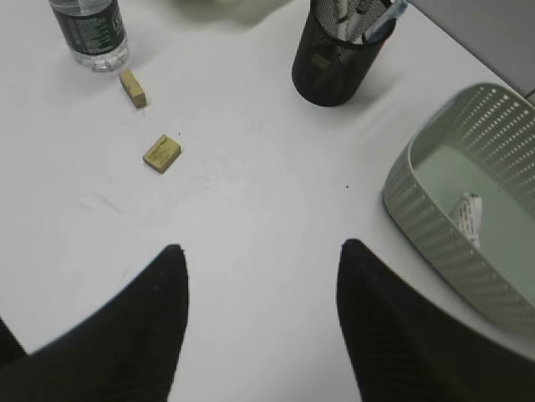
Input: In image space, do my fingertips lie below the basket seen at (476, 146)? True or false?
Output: True.
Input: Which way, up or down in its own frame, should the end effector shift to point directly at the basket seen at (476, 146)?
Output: down
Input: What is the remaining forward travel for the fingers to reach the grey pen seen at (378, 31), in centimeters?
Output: 30
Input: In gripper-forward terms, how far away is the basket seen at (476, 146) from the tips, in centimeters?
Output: 30
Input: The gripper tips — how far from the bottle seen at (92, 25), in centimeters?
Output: 34
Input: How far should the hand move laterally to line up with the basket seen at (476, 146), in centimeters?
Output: 23 to the right
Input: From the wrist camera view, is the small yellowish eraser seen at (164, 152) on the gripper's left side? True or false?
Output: True.
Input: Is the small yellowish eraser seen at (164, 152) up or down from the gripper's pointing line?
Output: down
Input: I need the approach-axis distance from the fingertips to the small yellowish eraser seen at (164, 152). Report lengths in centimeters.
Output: 27
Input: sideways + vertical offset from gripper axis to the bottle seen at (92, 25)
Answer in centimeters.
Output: 15 to the left / 5 up
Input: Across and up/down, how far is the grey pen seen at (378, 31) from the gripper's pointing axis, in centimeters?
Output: 11 to the right / 5 up
